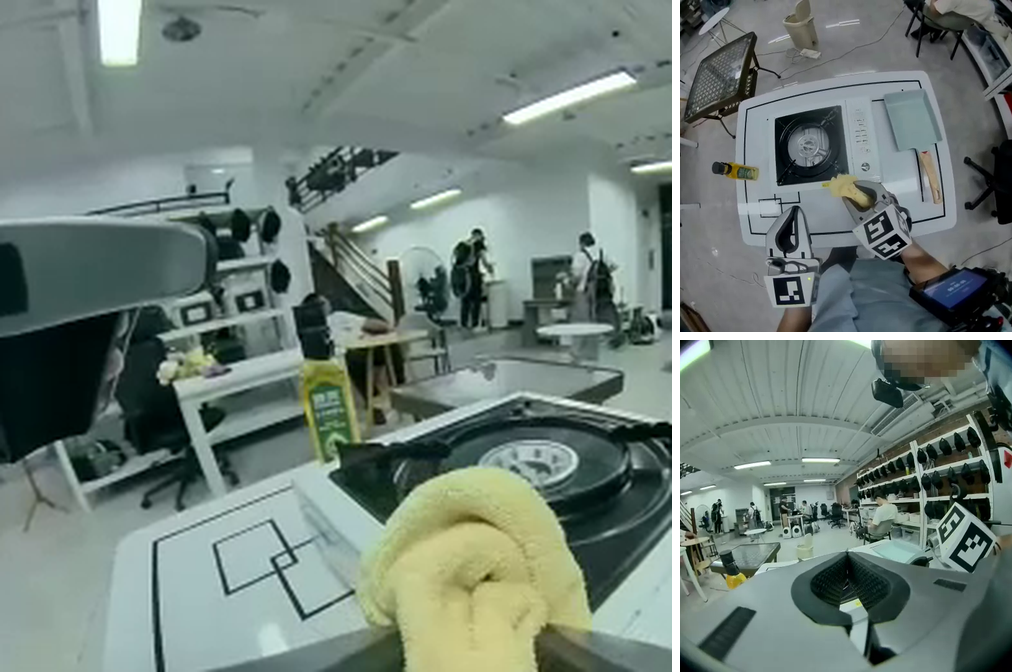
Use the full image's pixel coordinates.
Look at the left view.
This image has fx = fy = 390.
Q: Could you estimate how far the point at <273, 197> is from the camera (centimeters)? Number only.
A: 402.6
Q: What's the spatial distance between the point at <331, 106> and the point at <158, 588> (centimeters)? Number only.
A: 399.3
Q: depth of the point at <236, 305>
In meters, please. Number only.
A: 3.474
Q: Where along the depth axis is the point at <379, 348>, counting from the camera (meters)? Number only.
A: 2.954
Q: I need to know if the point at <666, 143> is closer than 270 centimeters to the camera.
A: no
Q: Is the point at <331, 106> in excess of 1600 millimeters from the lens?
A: yes
